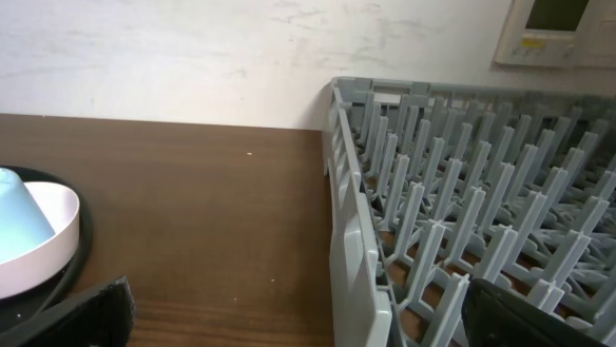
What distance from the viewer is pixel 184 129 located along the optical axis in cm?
58.9

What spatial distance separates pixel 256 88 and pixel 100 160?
26.7 centimetres

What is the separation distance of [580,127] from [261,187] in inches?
19.68

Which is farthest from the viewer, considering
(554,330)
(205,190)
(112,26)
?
(112,26)

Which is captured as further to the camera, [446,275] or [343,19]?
[343,19]

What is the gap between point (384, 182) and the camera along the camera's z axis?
0.42 meters

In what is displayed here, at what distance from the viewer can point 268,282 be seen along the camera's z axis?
316 millimetres

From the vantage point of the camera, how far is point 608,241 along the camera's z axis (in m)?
0.39

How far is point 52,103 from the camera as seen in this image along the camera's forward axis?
23.02 inches

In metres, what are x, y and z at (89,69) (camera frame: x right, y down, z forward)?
(-0.370, -0.177, 0.556)

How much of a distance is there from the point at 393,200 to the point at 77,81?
1.833 feet

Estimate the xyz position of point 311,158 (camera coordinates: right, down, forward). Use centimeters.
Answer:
(0.5, -2.3, 52.7)

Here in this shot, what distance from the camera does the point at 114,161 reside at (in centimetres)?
47.7

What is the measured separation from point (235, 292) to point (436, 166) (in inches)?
11.22

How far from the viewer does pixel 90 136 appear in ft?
1.77

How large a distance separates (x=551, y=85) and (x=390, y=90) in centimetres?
27.7

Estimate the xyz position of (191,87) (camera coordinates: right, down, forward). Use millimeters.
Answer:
(-200, -148, 576)

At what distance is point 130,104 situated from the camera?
0.59 metres

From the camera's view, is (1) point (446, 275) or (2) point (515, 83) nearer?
(1) point (446, 275)

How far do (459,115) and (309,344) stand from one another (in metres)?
0.45

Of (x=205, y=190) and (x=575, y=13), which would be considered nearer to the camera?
(x=205, y=190)

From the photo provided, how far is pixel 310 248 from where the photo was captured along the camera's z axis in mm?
358

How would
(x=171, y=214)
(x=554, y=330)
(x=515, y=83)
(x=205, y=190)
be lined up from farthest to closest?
(x=515, y=83), (x=205, y=190), (x=171, y=214), (x=554, y=330)
